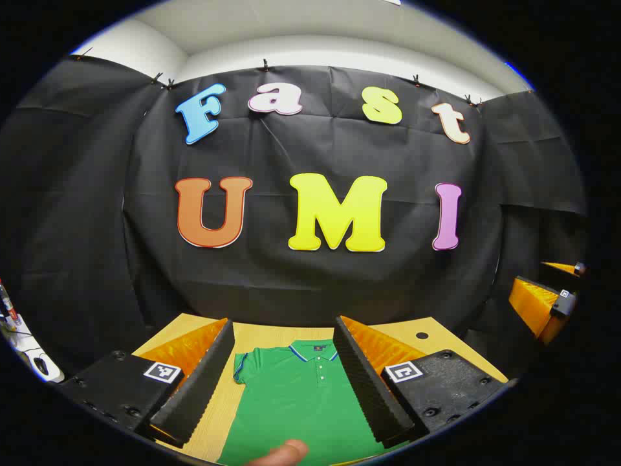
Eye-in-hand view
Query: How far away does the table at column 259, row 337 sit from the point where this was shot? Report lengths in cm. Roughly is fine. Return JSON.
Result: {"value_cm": 60}
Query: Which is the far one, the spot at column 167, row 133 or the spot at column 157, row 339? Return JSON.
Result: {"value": "spot at column 167, row 133"}
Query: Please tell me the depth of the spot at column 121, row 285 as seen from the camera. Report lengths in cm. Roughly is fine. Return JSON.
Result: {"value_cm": 54}
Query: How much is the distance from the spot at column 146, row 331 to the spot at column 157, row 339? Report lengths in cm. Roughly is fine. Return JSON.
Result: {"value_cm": 31}
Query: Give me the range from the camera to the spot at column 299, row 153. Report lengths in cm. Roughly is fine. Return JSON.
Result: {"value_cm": 69}
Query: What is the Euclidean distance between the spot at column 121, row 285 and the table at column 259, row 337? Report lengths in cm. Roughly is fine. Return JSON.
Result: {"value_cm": 61}
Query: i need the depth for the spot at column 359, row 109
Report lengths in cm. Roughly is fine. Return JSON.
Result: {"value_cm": 72}
